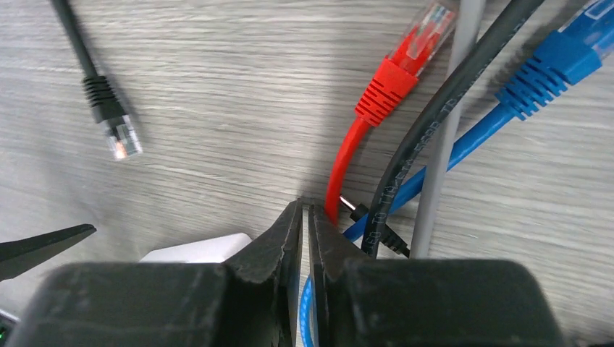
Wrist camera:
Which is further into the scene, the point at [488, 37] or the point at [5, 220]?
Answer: The farther one is the point at [5, 220].
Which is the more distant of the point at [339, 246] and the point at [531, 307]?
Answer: Looks like the point at [339, 246].
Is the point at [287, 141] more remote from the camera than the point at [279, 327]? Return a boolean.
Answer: true
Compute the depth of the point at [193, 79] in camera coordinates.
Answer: Depth: 14.5 cm.
